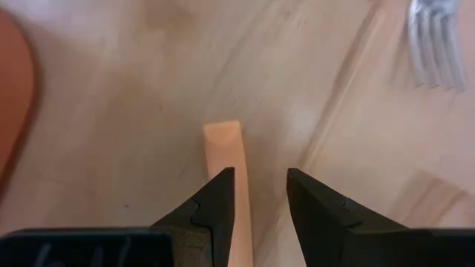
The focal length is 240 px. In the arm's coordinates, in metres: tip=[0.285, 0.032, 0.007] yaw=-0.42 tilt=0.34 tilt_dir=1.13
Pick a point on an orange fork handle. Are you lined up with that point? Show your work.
Orange fork handle: pixel (222, 139)
Spot straight below the gripper: (258, 171)
Error right in the image: about -0.019 m
Error up in the image: about 0.018 m
Image right, in the arm's axes = (cos(yaw), sin(yaw)) = (cos(-0.42), sin(-0.42)) = (0.913, -0.408)
Image up, in the arm's axes = (-sin(yaw), cos(yaw)) = (0.408, 0.913)
Move = error right * image right + error up * image up = -0.019 * (0.913, -0.408) + 0.018 * (0.408, 0.913) = (-0.010, 0.024) m
Goal = tip + move = (0.285, 0.032) + (-0.010, 0.024) = (0.275, 0.056) m
Distance to move = sqrt((-0.010)^2 + 0.024^2) = 0.026 m
Lined up (within 0.02 m)? 0.026 >= 0.02, so no
